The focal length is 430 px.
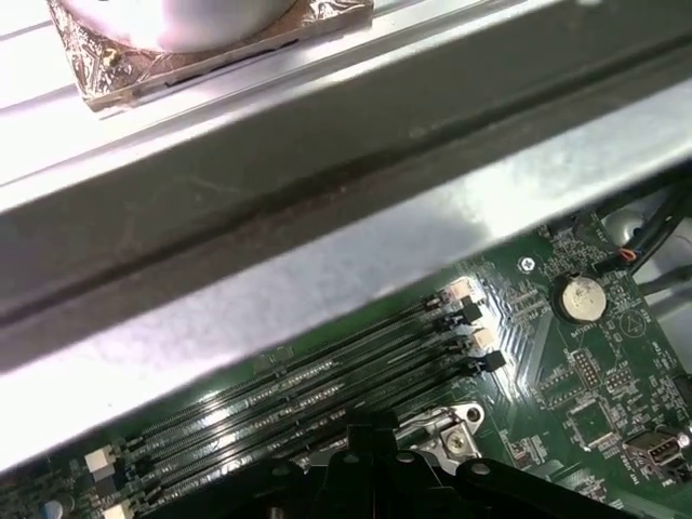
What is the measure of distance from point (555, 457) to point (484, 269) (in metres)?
0.085

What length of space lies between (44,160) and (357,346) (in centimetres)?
18.0

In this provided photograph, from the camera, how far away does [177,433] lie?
0.561ft

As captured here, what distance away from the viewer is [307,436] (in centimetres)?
17.4

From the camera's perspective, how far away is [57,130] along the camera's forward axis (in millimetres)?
216

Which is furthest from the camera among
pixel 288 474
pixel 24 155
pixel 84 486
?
pixel 24 155

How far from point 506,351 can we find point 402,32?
0.178 meters

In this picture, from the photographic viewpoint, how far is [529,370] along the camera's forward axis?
7.30 inches

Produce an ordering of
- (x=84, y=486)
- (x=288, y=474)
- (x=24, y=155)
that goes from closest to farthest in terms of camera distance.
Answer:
1. (x=288, y=474)
2. (x=84, y=486)
3. (x=24, y=155)

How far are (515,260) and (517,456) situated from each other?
85 mm

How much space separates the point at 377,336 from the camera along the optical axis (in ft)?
0.599

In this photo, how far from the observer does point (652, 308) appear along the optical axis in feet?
0.691

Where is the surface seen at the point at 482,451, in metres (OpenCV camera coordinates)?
(0.059, 0.080, 0.182)

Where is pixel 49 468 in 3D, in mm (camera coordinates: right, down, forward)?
(-118, 81, 168)

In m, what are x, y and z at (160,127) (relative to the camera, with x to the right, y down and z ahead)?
(-0.095, -0.071, 0.219)

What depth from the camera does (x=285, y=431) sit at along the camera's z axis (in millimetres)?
174

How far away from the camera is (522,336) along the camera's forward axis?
18.8cm

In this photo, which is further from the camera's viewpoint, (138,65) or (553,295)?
(138,65)

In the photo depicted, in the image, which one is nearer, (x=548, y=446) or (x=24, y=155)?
(x=548, y=446)

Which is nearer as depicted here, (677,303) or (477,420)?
(477,420)

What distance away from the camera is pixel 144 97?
8.74 inches

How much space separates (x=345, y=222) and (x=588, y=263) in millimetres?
195

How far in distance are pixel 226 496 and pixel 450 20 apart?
25.3 cm
